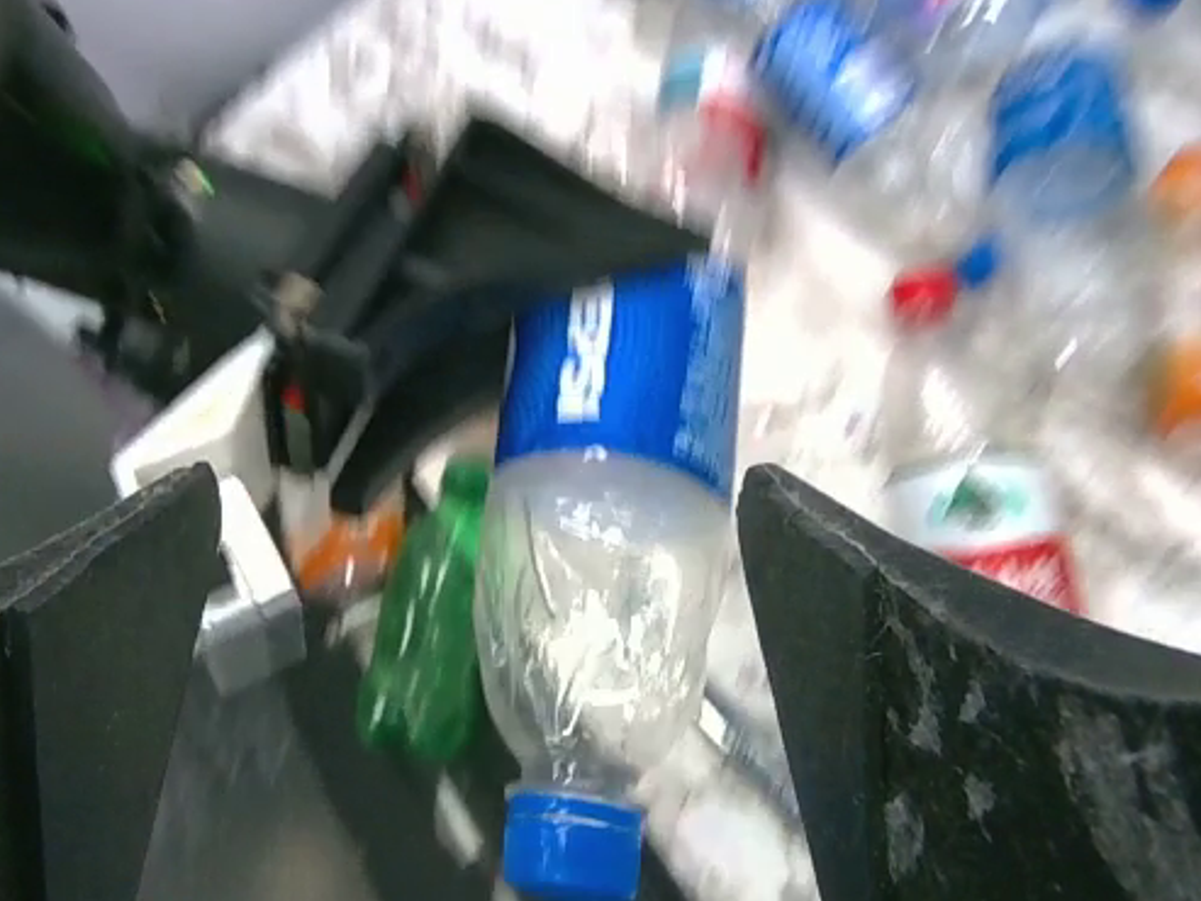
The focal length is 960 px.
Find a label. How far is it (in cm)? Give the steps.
Position in the image: (627, 366)
Endpoints: (514, 349), (739, 379)
Size in the image = √((739 − 514)² + (379 − 349)²) = 227 px
Physical size ≈ 6.3 cm
Depth = focal length × physical size / size in the image = 960 × 6.3 / 227 = 26.6 cm
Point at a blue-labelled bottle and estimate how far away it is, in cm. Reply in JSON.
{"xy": [610, 536], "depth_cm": 22.8}
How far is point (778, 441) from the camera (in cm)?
51.2
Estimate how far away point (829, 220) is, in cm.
55.0
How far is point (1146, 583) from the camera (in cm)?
42.6
